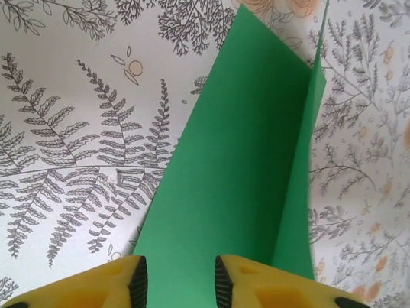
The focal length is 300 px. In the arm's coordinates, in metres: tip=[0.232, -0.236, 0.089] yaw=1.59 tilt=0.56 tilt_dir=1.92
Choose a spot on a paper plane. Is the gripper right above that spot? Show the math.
Paper plane: pixel (235, 173)
Where the gripper would land: (105, 191)
Error right in the image ≈ 0.088 m
Error up in the image ≈ -0.007 m (measured parallel to the ground, though from here the point appears above the landing spot)
Image right, in the arm's axes = (cos(yaw), sin(yaw)) = (cos(1.59), sin(1.59)) = (-0.019, 1.000)
Image up, in the arm's axes = (-sin(yaw), cos(yaw)) = (-1.000, -0.019)
Move = error right × image right + error up × image up = 0.088 × (-0.019, 1.000) + (-0.007) × (-1.000, -0.019) = (0.005, 0.088) m
Target = tip + move = (0.232, -0.236) + (0.005, 0.088) = (0.237, -0.148) m
Length of the move = √(0.005² + 0.088²) = 0.088 m
Lined up (within 0.02 m)? 0.088 ≥ 0.02, so no
